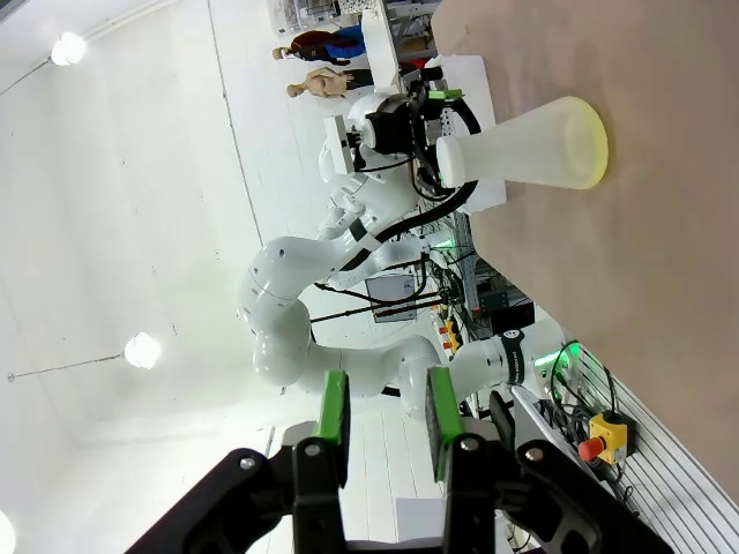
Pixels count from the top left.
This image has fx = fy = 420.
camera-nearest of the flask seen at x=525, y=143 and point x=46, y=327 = the flask seen at x=525, y=143
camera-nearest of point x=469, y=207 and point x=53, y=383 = point x=469, y=207
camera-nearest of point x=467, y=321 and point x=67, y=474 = point x=467, y=321
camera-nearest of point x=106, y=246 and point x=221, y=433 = point x=221, y=433
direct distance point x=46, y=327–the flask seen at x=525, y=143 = 503 centimetres
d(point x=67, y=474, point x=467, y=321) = 399 centimetres
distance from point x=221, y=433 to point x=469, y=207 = 371 centimetres
